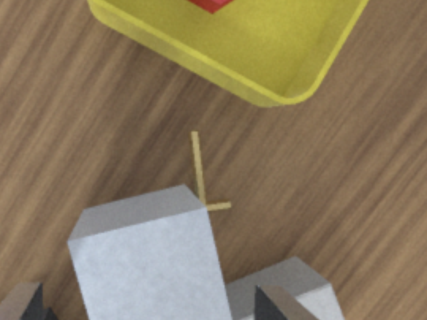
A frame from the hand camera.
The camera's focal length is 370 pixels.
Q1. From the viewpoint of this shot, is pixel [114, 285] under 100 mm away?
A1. No.

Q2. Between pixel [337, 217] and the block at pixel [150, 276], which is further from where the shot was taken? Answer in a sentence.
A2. Of the block at pixel [150, 276] and pixel [337, 217], the more distant from the viewpoint is pixel [337, 217].

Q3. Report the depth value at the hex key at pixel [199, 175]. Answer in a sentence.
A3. The camera is separated from the hex key at pixel [199, 175] by 214 mm.

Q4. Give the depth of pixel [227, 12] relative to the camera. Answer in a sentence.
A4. Relative to the camera, pixel [227, 12] sits at a depth of 213 mm.

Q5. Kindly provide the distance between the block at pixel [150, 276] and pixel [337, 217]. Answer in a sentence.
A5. Measured in 3D, the distance from the block at pixel [150, 276] to pixel [337, 217] is 130 mm.

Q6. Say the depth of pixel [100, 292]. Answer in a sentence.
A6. Pixel [100, 292] sits 151 mm from the camera.

